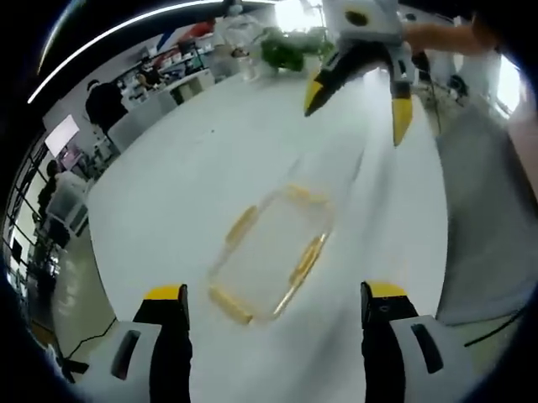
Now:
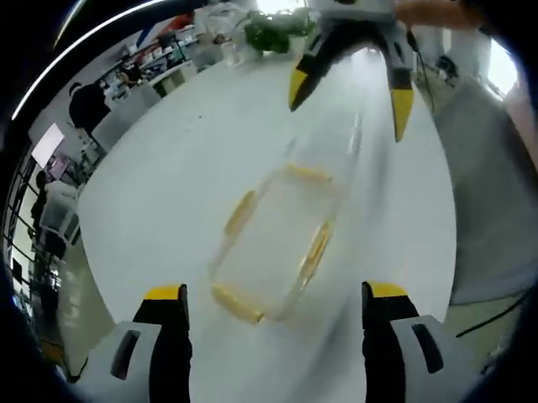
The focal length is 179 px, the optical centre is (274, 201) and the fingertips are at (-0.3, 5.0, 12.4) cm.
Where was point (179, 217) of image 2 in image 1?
[186, 223]
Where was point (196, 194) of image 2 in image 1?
[203, 203]
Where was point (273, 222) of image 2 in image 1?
[270, 234]
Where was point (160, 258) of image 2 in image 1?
[164, 258]
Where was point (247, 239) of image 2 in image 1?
[246, 248]
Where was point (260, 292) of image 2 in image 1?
[253, 296]
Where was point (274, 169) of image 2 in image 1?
[276, 187]
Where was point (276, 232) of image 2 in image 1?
[272, 243]
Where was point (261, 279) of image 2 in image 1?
[255, 284]
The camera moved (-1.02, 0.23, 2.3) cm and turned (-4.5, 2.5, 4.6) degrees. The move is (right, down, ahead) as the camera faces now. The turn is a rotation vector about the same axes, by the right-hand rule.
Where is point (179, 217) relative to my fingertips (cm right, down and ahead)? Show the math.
In image 1: (186, 223)
Lens distortion: small
Without the rotation = (186, 223) rotated by (4.5, -2.5, -4.6) degrees = (178, 217)
Parallax in x = 178 - 179 = -1 px, too small to triangulate
Depth by eye: about 25.0 cm
Right of the camera: about -14.8 cm
Down from the camera: about 2.6 cm
From the fingertips = (right, down, depth) - fingertips = (-14.8, 2.6, 25.0) - (-0.3, 5.0, 12.4) = (-14.5, -2.4, 12.6) cm
Between the fingers? no
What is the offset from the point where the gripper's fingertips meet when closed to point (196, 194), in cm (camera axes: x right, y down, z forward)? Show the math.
In image 1: (203, 203)
Lens distortion: small
Without the rotation = (203, 203) rotated by (4.5, -2.5, -4.6) degrees = (194, 195)
Parallax in x = 194 - 196 = -2 px, too small to triangulate
Depth by eye: about 26.8 cm
Right of the camera: about -12.6 cm
Down from the camera: about -1.1 cm
From the fingertips = (right, down, depth) - fingertips = (-12.6, -1.1, 26.8) - (-0.3, 5.0, 12.4) = (-12.3, -6.1, 14.4) cm
Between the fingers? no
